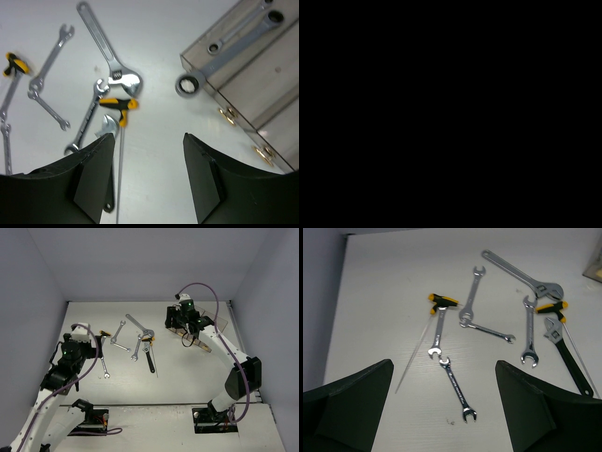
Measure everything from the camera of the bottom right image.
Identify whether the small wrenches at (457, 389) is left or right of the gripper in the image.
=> right
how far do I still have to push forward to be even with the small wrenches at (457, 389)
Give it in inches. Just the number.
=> 3.5
